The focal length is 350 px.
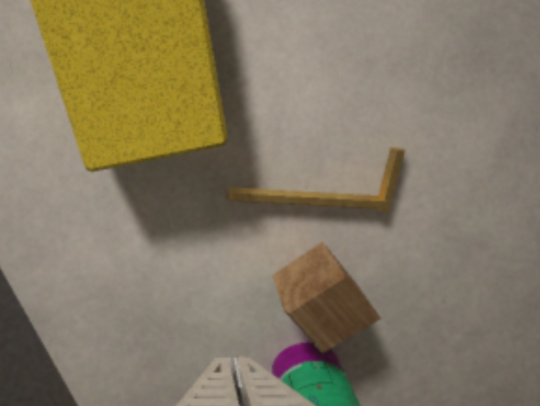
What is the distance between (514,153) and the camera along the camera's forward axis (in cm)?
20.6

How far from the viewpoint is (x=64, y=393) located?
1.245 m

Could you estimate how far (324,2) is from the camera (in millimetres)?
161

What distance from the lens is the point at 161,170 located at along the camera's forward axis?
0.173 meters

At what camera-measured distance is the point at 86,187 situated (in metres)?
0.168

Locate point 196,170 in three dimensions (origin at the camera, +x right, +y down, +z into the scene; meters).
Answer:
(-0.040, -0.017, 0.177)

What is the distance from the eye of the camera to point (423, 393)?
10.35 inches

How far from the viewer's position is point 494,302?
24.2 cm

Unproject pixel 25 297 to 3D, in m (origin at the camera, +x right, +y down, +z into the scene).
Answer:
(-0.147, 0.056, 0.183)

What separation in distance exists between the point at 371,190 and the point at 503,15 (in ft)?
0.300

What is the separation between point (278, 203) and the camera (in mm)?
192

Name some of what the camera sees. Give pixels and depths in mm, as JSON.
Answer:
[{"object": "sponge", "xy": [121, 13], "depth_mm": 120}, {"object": "block", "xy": [323, 298], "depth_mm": 177}, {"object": "hex key", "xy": [326, 198], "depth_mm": 189}]
